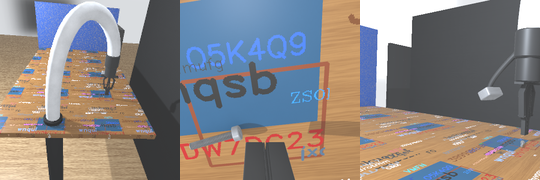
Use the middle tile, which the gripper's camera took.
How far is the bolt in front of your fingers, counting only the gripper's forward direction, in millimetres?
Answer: 15 mm
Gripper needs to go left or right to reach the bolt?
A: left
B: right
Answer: A
